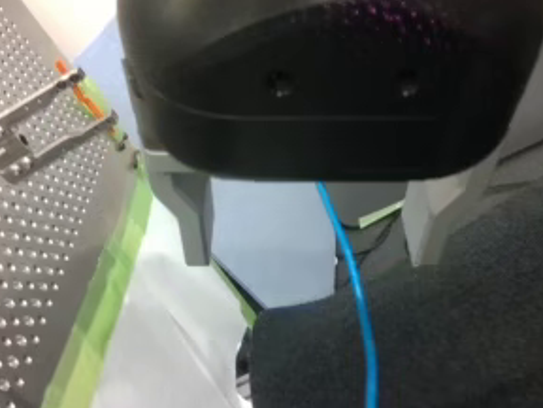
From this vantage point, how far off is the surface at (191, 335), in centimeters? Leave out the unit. 68.0
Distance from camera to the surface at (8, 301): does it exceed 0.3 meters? Yes.
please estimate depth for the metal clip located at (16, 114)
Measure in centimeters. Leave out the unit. 26.8
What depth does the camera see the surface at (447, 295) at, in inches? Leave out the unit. 30.1
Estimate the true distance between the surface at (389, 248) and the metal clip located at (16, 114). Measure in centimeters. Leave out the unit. 99.9
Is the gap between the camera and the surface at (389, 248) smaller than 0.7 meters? No.
